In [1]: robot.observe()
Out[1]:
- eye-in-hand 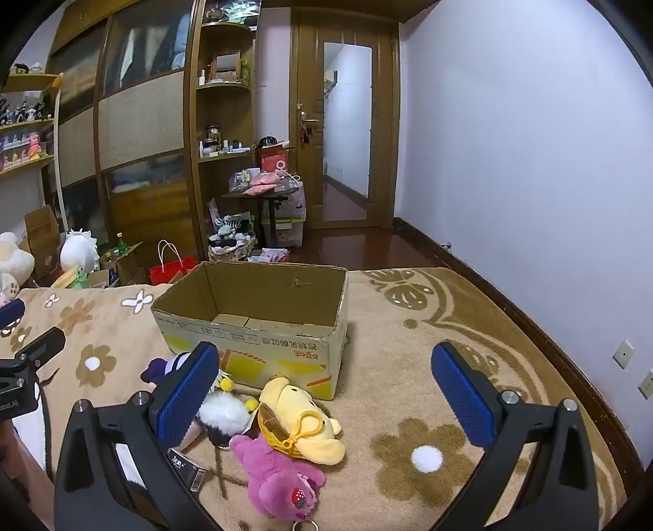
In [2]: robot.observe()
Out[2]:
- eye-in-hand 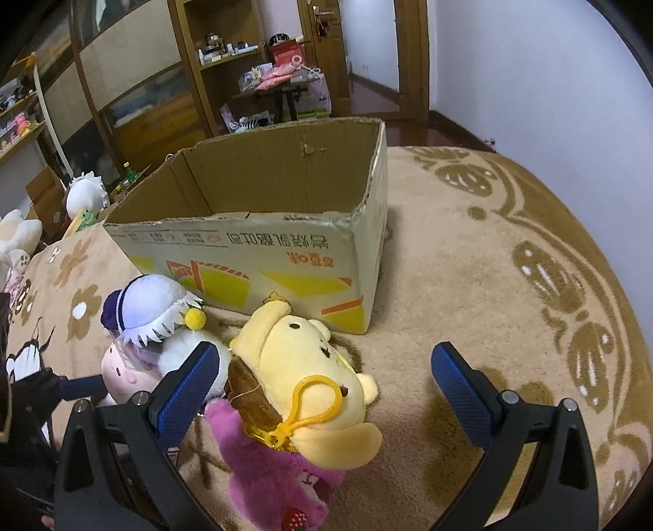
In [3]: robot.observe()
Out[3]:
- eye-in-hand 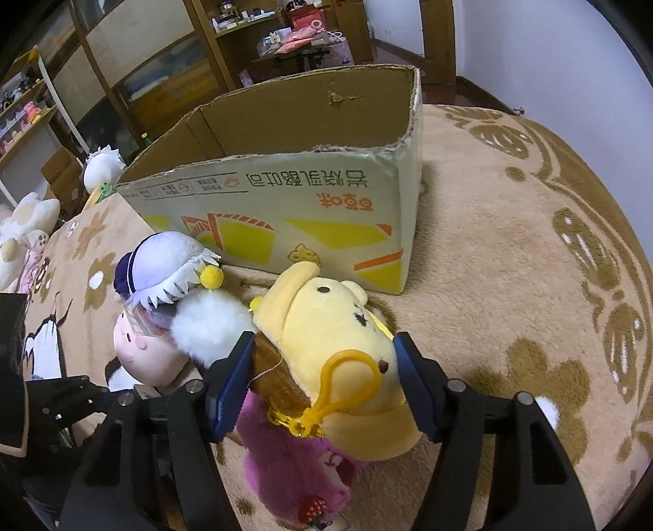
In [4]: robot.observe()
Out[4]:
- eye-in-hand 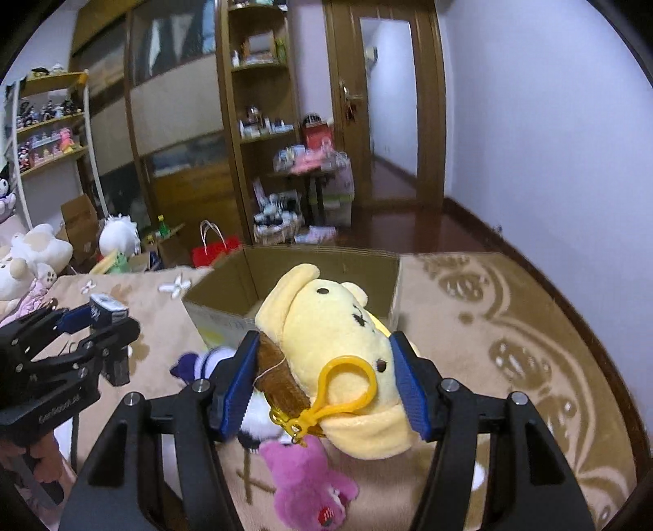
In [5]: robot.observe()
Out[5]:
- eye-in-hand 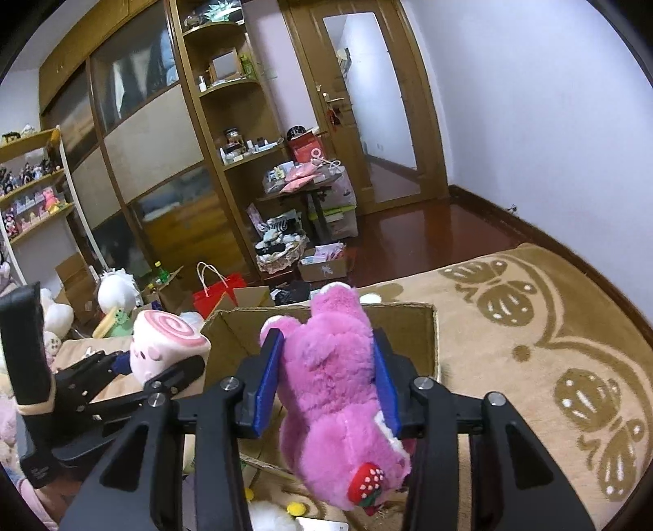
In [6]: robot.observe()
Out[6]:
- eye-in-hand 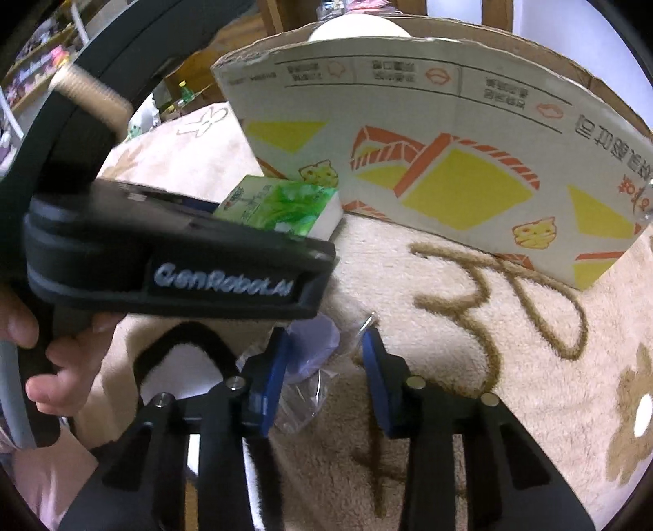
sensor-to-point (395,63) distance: 64 millimetres.
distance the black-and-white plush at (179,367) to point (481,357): 172 millimetres.
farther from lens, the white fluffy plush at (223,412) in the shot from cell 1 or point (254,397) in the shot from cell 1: Point (254,397) in the shot from cell 1.
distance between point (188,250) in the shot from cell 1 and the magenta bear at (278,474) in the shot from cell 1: 1533 millimetres.
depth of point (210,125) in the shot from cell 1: 1269 millimetres.
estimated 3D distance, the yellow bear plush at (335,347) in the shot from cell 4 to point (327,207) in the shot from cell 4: 1569 millimetres.
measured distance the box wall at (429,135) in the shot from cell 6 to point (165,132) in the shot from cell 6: 467 millimetres.
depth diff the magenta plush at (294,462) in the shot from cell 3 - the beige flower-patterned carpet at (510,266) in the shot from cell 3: -59 millimetres.
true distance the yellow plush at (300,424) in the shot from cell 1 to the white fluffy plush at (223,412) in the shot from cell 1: 89 millimetres.
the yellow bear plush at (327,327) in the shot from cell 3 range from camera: 105 millimetres.
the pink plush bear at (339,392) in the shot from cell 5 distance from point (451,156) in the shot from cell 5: 2118 millimetres.
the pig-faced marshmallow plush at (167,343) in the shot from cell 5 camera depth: 147 millimetres.
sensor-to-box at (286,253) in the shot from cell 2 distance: 129 millimetres.
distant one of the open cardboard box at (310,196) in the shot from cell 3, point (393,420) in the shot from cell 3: The open cardboard box at (310,196) in the shot from cell 3.
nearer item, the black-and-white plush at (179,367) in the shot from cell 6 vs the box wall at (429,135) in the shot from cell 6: The box wall.
